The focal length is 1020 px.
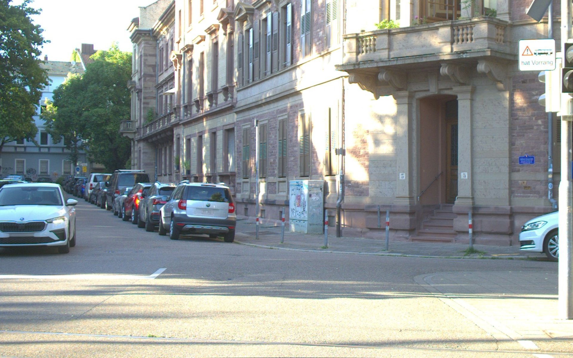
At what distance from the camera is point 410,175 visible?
2745cm

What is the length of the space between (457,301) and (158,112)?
210 feet

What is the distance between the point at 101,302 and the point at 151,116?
63.9 meters

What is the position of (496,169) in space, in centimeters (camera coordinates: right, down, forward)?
(534, -16, 2574)

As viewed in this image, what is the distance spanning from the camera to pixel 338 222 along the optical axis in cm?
3070

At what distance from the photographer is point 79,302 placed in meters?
12.7

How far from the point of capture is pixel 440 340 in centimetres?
993

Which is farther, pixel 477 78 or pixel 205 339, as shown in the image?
pixel 477 78

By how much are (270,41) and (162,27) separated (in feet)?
138

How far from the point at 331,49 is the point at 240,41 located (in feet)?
46.3

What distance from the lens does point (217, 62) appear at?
49307 mm

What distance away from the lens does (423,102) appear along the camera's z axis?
27411mm

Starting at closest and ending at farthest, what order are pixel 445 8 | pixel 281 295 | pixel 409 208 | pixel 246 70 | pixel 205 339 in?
pixel 205 339
pixel 281 295
pixel 409 208
pixel 445 8
pixel 246 70

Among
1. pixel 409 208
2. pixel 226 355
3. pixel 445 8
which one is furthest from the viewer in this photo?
pixel 445 8

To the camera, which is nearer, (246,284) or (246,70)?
(246,284)

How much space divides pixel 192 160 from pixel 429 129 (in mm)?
29479

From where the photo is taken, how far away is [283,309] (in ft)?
40.0

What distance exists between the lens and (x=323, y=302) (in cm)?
1294

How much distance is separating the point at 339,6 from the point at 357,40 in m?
3.25

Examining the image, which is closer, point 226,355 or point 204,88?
point 226,355

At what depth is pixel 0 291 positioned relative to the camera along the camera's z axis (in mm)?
13988

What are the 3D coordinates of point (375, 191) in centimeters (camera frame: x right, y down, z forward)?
(254, 46, 2851)

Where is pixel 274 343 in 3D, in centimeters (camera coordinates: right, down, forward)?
(-10, 158, 965)
